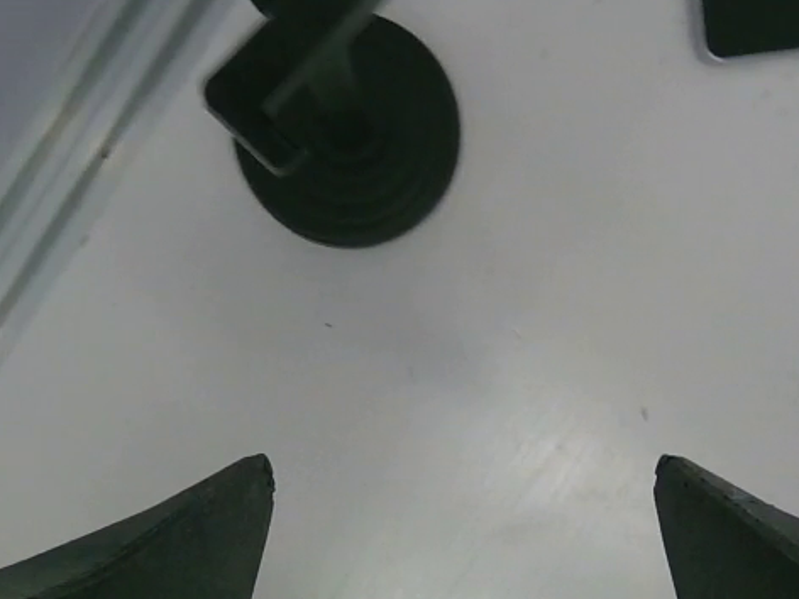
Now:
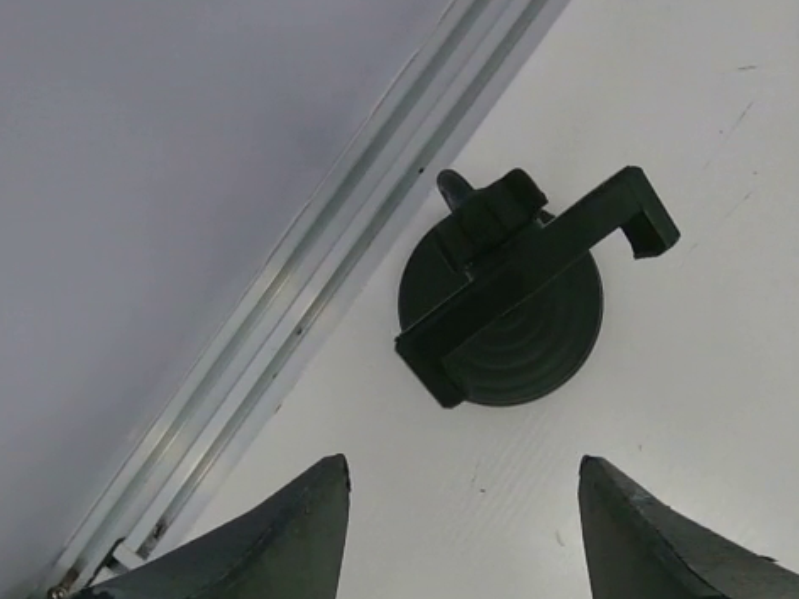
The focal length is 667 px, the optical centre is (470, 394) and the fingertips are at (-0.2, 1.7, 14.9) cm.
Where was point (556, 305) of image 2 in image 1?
[408, 126]
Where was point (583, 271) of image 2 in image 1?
[431, 81]
